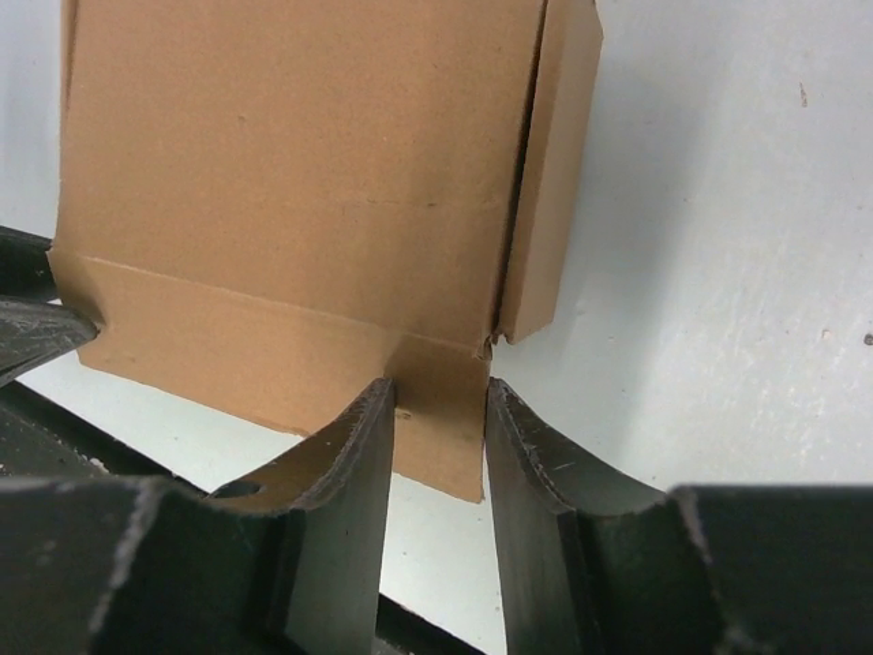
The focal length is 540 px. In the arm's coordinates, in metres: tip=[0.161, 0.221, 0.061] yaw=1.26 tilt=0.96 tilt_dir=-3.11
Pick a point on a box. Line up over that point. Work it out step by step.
Box: pixel (319, 194)
Where the gripper would land: (438, 391)
Offset right in the image ~ -0.033 m
Offset up in the image ~ 0.056 m
Image right, in the arm's axes = (cos(yaw), sin(yaw)) = (cos(1.26), sin(1.26)) = (0.306, 0.952)
Image up, in the arm's axes = (-sin(yaw), cos(yaw)) = (-0.952, 0.306)
Move = offset right * image right + offset up * image up = -0.033 * (0.306, 0.952) + 0.056 * (-0.952, 0.306) = (-0.063, -0.014) m
Target = tip + move = (0.161, 0.221) + (-0.063, -0.014) = (0.098, 0.207) m
Distance to move = sqrt((-0.063)**2 + (-0.014)**2) = 0.065 m
Lined up to begin with (within 0.02 m)? 0.065 >= 0.02, so no
